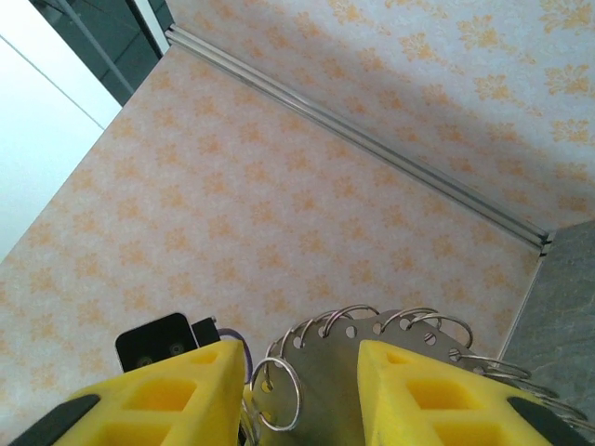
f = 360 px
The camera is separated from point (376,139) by 79.8 centimeters.
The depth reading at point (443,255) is 77.4 centimeters.
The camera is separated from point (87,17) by 268.1 centimeters.
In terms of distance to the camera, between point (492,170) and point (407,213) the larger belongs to point (407,213).
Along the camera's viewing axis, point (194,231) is 76.8 centimeters out.
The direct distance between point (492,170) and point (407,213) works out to 18.6 centimeters.
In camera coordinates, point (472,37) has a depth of 46.6 centimeters.
